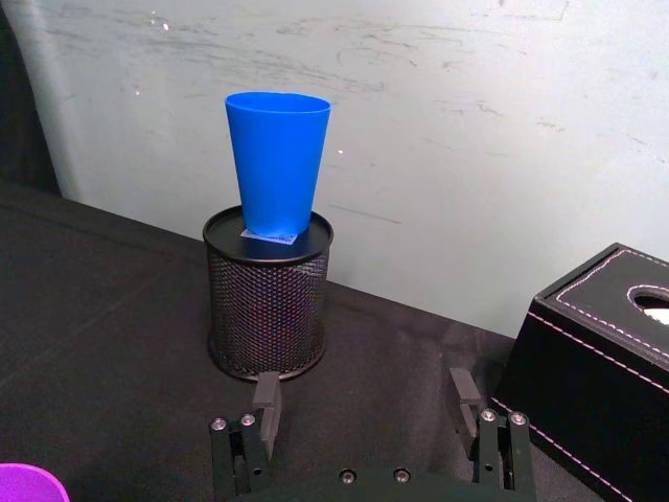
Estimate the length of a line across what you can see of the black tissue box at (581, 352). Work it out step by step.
Physical size ≈ 12.6 cm
Edge pixels: (581, 266), (581, 480)
Size in the image = 480 - 266 = 214 px
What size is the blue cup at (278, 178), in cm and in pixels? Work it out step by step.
Physical size ≈ 9.4 cm
Edge pixels: (278, 92), (278, 235)
Size in the image = 235 - 92 = 143 px
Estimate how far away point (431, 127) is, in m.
0.54
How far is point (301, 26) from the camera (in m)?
0.56
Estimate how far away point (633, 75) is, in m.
0.43
